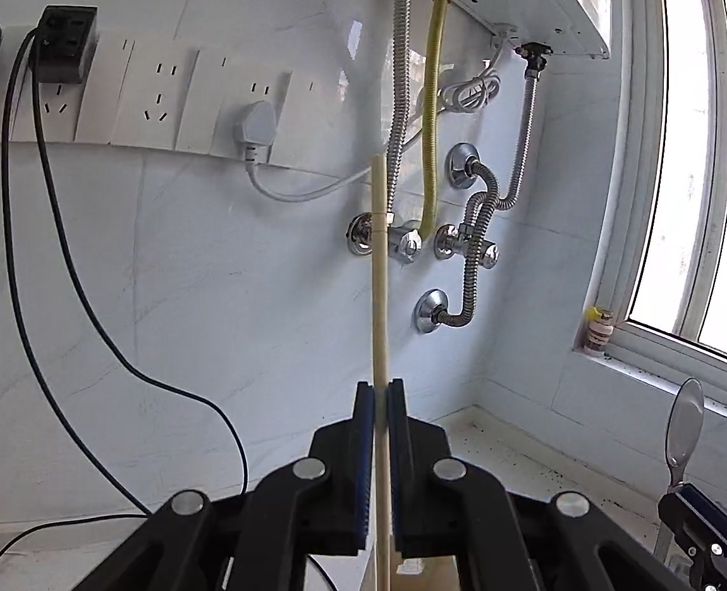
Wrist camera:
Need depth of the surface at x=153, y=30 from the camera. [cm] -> The depth is 22.2 centimeters.
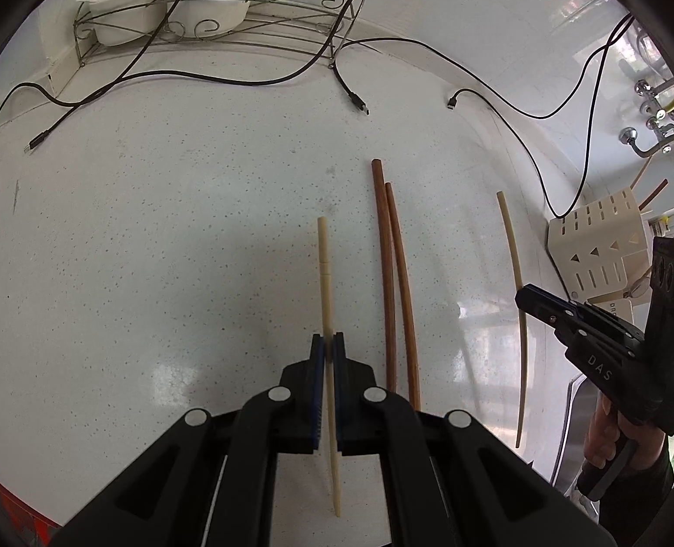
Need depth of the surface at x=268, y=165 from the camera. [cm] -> The depth is 17.4 centimeters.
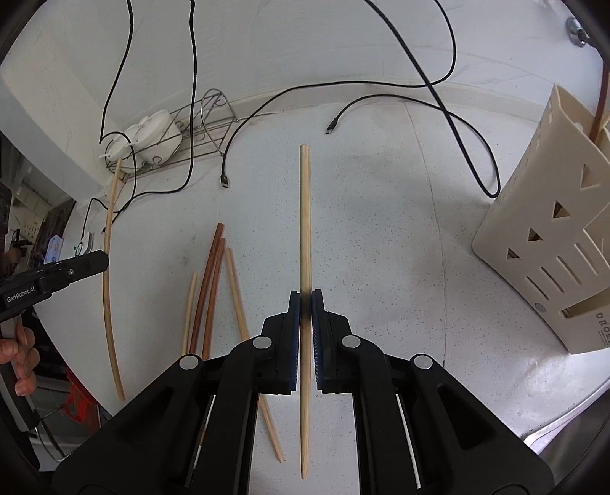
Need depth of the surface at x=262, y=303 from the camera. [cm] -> The depth is 22.6 centimeters.
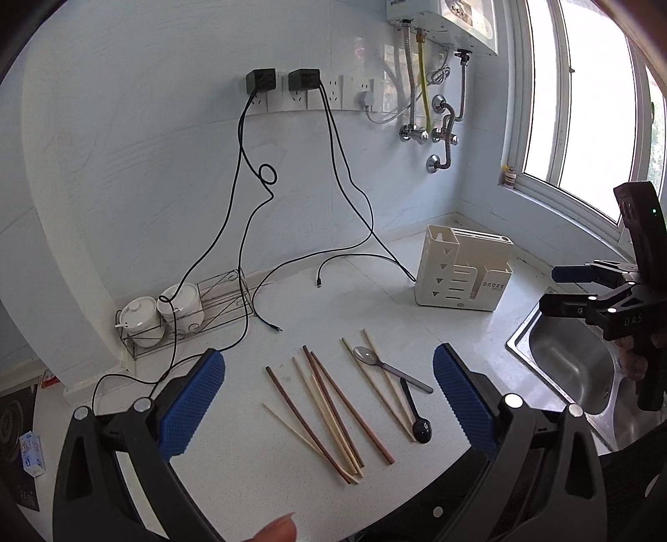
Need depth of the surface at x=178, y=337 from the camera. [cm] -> The depth is 47.2 centimeters.
